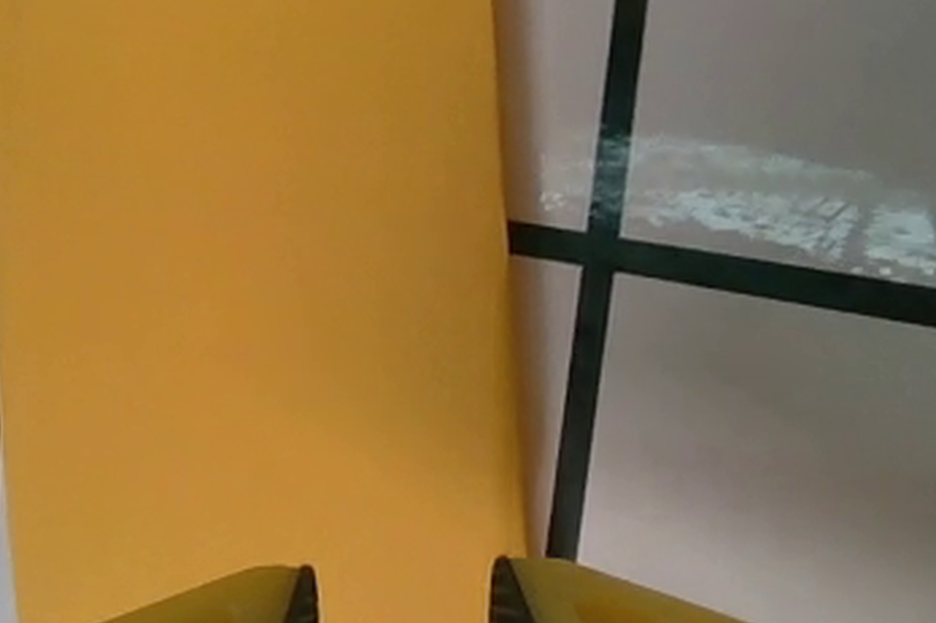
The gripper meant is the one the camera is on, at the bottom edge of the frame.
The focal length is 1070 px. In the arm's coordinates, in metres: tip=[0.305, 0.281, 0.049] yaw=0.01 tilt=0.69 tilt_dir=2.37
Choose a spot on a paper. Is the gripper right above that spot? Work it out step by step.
Paper: at (236, 160)
Where the gripper would land: (569, 511)
Offset right in the picture ≈ -0.047 m
Offset up in the picture ≈ 0.043 m
Picture right, in the arm's axes = (cos(yaw), sin(yaw)) = (cos(0.01), sin(0.01)) = (1.000, 0.010)
Picture up, in the arm's axes = (-sin(yaw), cos(yaw)) = (-0.010, 1.000)
Move = offset right · picture right + offset up · picture up = -0.047 · (1.000, 0.010) + 0.043 · (-0.010, 1.000) = (-0.047, 0.043) m
Target = tip + move = (0.305, 0.281) + (-0.047, 0.043) = (0.258, 0.324) m
Distance to move = √((-0.047)² + 0.043²) = 0.064 m
Lined up (within 0.02 m)? 0.064 ≥ 0.02, so no
